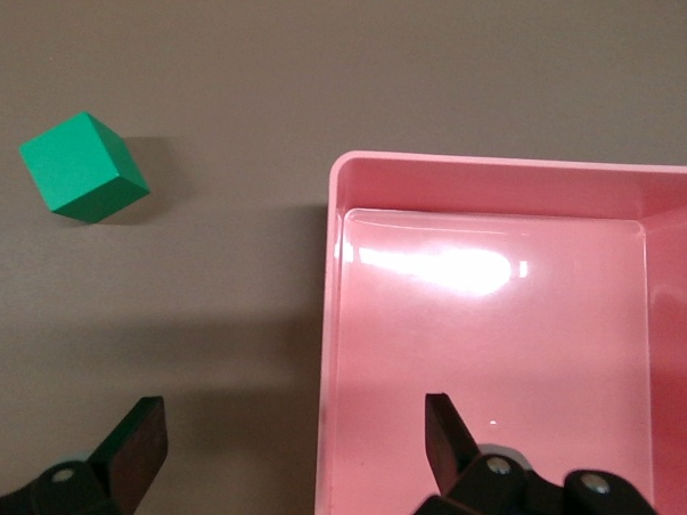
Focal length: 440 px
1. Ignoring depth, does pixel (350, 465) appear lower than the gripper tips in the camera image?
yes
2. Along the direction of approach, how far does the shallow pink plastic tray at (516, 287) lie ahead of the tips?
approx. 0.150 metres
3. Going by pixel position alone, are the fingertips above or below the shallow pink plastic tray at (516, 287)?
below
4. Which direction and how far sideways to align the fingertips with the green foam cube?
left: 0.137 metres
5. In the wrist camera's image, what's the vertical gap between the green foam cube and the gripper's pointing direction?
up: 0.090 metres
